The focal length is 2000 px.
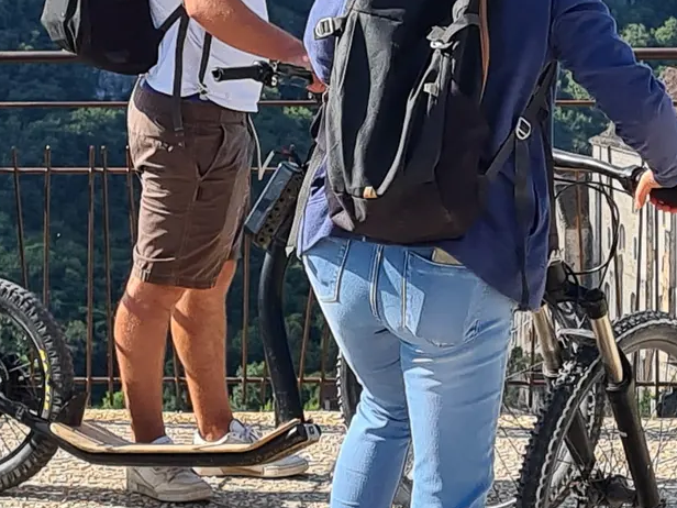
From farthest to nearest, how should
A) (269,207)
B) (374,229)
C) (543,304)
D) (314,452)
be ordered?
(314,452)
(269,207)
(543,304)
(374,229)

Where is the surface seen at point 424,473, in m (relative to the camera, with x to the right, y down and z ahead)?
(0.13, 0.32, 2.97)

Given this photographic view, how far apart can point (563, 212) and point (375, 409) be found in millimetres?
1987

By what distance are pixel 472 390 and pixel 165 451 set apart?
205 centimetres

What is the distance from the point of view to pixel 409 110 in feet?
9.25

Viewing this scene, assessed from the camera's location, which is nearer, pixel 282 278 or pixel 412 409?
pixel 412 409

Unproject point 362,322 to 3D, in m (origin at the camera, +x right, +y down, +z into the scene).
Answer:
(0.04, 0.10, 3.05)

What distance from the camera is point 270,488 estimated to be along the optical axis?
17.2ft

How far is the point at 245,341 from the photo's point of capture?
6.06 meters

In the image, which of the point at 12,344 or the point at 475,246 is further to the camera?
the point at 12,344

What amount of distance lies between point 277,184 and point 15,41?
158ft

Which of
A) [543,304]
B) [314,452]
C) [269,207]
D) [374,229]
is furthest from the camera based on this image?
[314,452]

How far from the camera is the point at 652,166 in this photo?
126 inches

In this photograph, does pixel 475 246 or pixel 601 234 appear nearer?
pixel 475 246

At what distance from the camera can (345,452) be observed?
325cm

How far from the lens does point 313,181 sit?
311 cm

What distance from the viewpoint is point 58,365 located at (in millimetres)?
5090

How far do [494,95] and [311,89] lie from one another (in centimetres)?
165

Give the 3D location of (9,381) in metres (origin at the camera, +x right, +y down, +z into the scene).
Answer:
(-0.82, 0.32, 5.07)

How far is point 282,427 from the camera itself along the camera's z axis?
16.1ft

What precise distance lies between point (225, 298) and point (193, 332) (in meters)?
0.12

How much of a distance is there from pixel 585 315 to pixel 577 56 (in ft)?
2.71

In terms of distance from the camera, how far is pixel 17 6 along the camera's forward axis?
5355 centimetres
